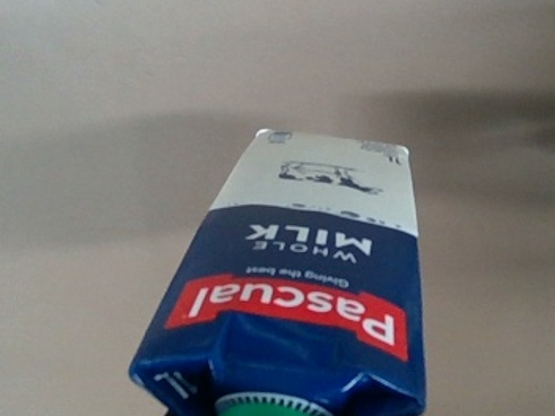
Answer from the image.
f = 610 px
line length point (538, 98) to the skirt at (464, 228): no skirt in this image
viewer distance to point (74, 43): 43.6 cm
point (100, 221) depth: 49.1 cm
